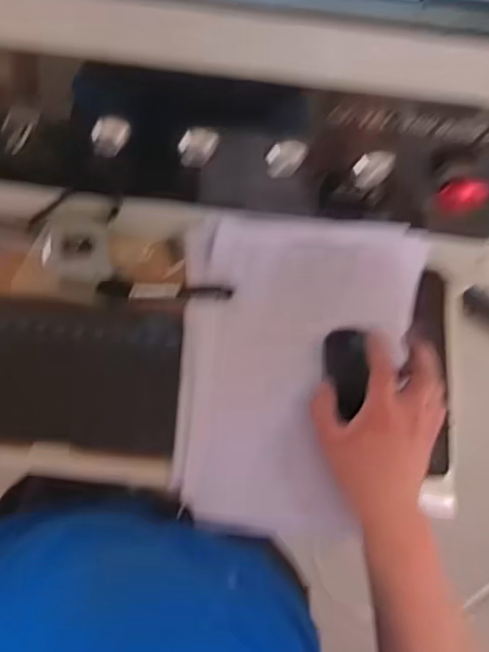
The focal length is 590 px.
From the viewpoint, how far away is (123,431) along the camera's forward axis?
1.914ft

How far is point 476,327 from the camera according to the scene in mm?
1631

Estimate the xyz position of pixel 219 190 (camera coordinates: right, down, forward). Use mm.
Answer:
(-33, -158, 652)

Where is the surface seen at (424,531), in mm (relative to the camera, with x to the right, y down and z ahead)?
(146, 168, 550)

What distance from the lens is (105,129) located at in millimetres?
456

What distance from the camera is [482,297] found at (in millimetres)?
1620

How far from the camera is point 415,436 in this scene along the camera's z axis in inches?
21.98

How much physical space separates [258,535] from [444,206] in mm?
342

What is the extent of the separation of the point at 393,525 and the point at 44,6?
504 mm

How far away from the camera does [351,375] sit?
0.600 metres

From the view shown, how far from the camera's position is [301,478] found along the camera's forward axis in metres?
0.602

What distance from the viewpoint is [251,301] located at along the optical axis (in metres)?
0.601

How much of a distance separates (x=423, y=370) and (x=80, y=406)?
0.330 metres

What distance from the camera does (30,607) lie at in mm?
428

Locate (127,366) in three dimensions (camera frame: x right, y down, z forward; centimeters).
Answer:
(-12.0, 3.5, 57.6)
